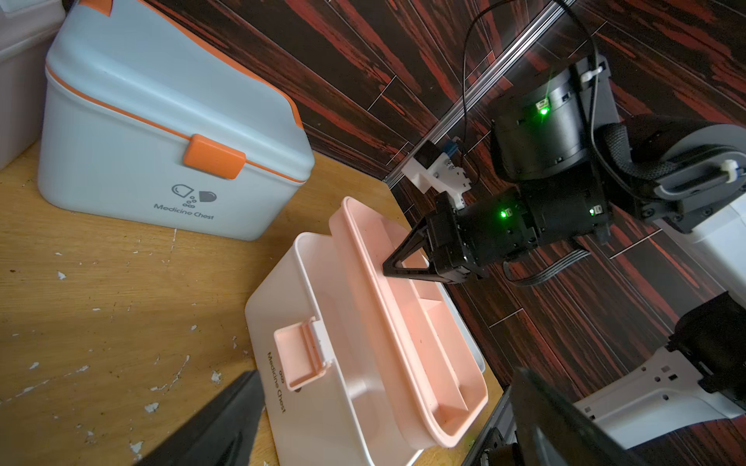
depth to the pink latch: 22 cm
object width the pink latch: 4 cm
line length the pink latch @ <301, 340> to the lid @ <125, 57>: 25 cm
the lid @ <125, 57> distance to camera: 20 cm
